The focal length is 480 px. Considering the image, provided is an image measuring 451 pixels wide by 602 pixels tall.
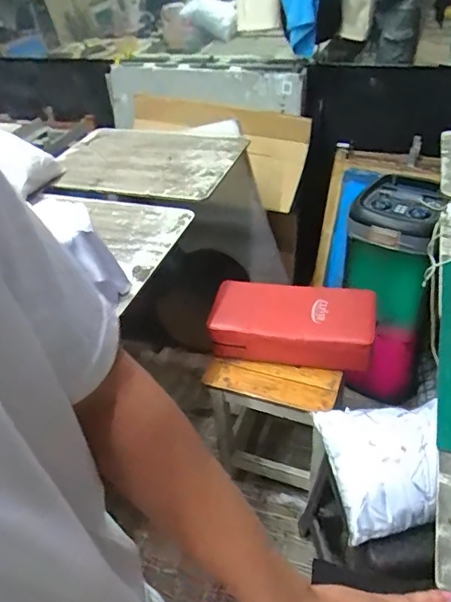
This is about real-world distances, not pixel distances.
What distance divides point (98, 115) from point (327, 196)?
96.4 centimetres

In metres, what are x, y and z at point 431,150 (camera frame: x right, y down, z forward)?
(0.684, -0.500, 1.588)

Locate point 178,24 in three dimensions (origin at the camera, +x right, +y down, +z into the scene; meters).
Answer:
(-0.222, -1.314, 2.308)

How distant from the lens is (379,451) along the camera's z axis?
917 millimetres

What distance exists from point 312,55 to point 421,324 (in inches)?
37.95

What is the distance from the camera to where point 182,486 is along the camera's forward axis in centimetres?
38.1

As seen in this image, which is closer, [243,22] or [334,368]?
[334,368]

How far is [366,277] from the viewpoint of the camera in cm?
139.5

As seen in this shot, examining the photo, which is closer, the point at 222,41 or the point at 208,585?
the point at 208,585

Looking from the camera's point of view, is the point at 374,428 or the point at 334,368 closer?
the point at 374,428

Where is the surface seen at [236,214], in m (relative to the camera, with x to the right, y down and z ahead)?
(0.040, -0.304, 1.703)

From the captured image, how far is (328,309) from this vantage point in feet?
3.881

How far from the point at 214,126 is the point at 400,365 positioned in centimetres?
95.9

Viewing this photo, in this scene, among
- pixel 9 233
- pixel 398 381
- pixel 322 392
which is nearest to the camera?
pixel 9 233

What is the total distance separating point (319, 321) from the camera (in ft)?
3.875

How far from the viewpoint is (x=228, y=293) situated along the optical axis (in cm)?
125.3

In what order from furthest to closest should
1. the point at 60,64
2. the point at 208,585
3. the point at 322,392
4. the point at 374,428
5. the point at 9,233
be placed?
1. the point at 60,64
2. the point at 208,585
3. the point at 322,392
4. the point at 374,428
5. the point at 9,233

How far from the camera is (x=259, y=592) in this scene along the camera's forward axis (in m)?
0.375

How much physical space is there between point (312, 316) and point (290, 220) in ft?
2.044

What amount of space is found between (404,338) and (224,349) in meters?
0.566

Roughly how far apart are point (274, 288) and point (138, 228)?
1.243 ft

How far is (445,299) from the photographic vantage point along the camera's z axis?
965 mm

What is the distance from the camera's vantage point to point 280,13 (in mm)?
1451
